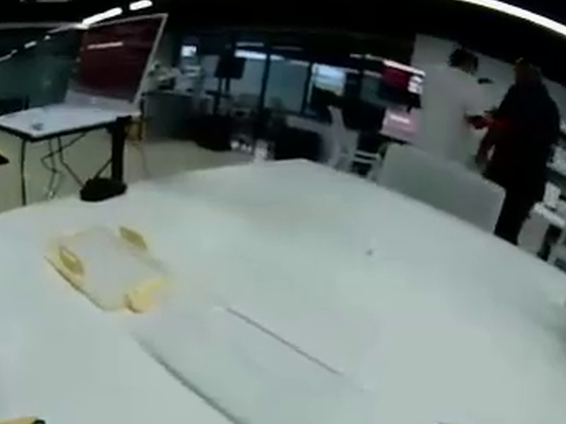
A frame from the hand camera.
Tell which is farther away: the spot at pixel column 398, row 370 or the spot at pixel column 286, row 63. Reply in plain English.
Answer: The spot at pixel column 286, row 63 lies farther out.
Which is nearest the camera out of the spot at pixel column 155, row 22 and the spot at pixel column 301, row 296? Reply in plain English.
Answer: It's the spot at pixel column 301, row 296.
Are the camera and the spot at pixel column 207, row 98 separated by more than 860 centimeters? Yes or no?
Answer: No
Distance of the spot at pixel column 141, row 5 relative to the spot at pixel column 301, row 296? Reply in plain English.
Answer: 607.2 centimeters or so.
